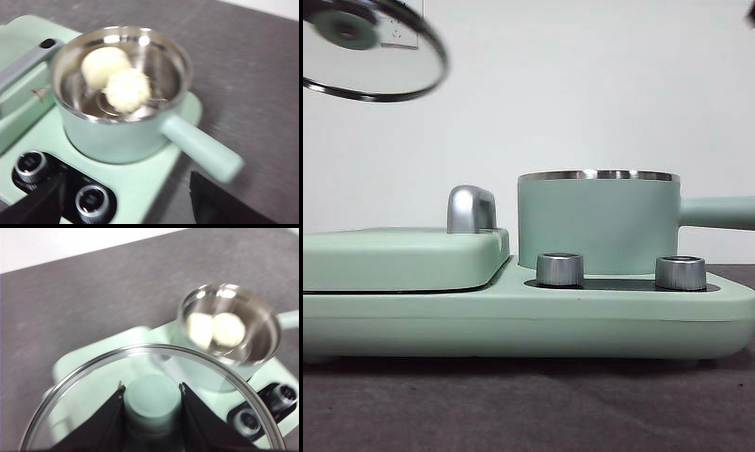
Q: Going 7 centimetres along the direction the fingers point: short of the mint-green steel-rimmed steamer pot at (121, 134) still?
A: Yes.
Q: How far left or right of the fingertips is the mint-green steel-rimmed steamer pot at (121, 134)? Answer in a sentence.
A: The lateral move that lines the hand up with the mint-green steel-rimmed steamer pot at (121, 134) is 0.5 centimetres to the left.
